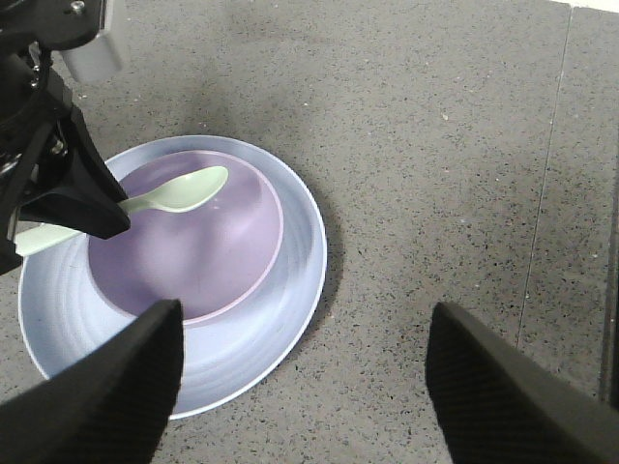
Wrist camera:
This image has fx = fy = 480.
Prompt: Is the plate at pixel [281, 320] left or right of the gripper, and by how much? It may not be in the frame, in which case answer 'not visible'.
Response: 0.017 m to the left

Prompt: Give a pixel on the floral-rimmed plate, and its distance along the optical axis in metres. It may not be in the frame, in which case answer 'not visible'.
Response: not visible

